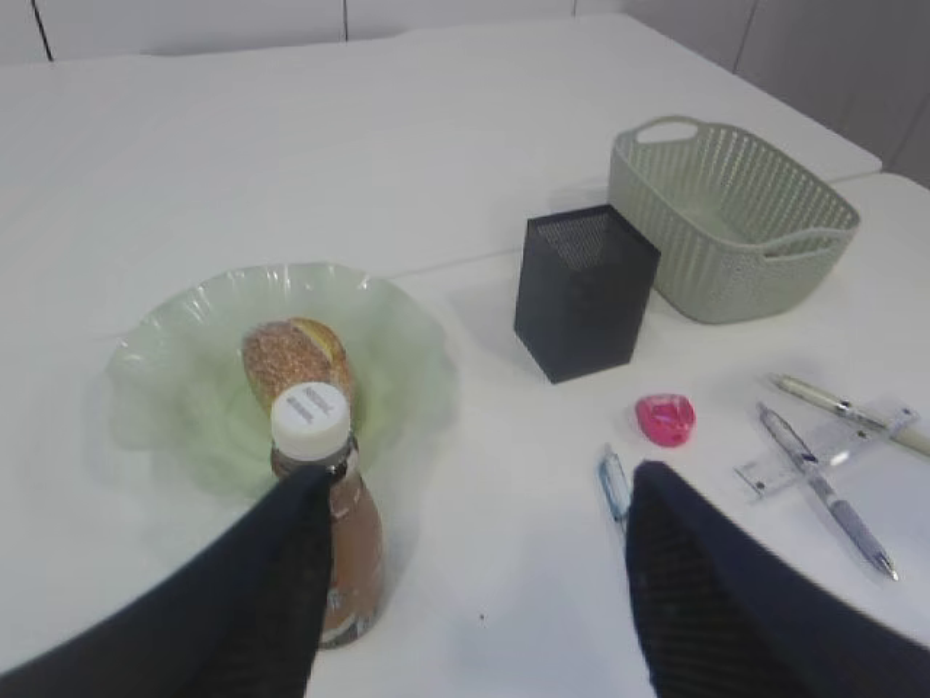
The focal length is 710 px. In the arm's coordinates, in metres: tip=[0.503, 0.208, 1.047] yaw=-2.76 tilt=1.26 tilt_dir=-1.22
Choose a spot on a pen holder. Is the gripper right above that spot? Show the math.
Pen holder: pixel (589, 265)
Going straight down, the gripper lands: below the picture
Gap right in the picture: about 0.104 m
Gap up in the picture: about 0.362 m
Picture right, in the arm's axes = (cos(yaw), sin(yaw)) = (cos(-2.76), sin(-2.76)) = (-0.928, -0.372)
Picture up, in the arm's axes = (-sin(yaw), cos(yaw)) = (0.372, -0.928)
Move = gap right * picture right + gap up * picture up = 0.104 * (-0.928, -0.372) + 0.362 * (0.372, -0.928) = (0.038, -0.375) m
Target = tip + move = (0.503, 0.208) + (0.038, -0.375) = (0.541, -0.167) m
Length of the move = sqrt(0.038^2 + (-0.375)^2) = 0.377 m
Lined up (within 0.02 m)? 0.377 >= 0.02, so no
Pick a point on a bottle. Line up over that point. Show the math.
Bottle: pixel (311, 425)
Going straight down, the gripper lands: below the picture
Gap right in the picture: about -0.054 m
Gap up in the picture: about 0.127 m
Picture right, in the arm's axes = (cos(yaw), sin(yaw)) = (cos(-2.76), sin(-2.76)) = (-0.928, -0.372)
Picture up, in the arm's axes = (-sin(yaw), cos(yaw)) = (0.372, -0.928)
Move = gap right * picture right + gap up * picture up = -0.054 * (-0.928, -0.372) + 0.127 * (0.372, -0.928) = (0.097, -0.098) m
Target = tip + move = (0.503, 0.208) + (0.097, -0.098) = (0.600, 0.110) m
Length of the move = sqrt(0.097^2 + (-0.098)^2) = 0.138 m
Lined up already (within 0.02 m)? 0.138 >= 0.02, so no
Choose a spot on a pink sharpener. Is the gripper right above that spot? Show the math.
Pink sharpener: pixel (663, 415)
Going straight down, the gripper lands: below the picture
Gap right in the picture: about 0.160 m
Gap up in the picture: about 0.280 m
Picture right, in the arm's axes = (cos(yaw), sin(yaw)) = (cos(-2.76), sin(-2.76)) = (-0.928, -0.372)
Picture up, in the arm's axes = (-sin(yaw), cos(yaw)) = (0.372, -0.928)
Move = gap right * picture right + gap up * picture up = 0.160 * (-0.928, -0.372) + 0.280 * (0.372, -0.928) = (-0.044, -0.319) m
Target = tip + move = (0.503, 0.208) + (-0.044, -0.319) = (0.459, -0.111) m
Length of the move = sqrt((-0.044)^2 + (-0.319)^2) = 0.322 m
Lined up (within 0.02 m)? 0.322 >= 0.02, so no
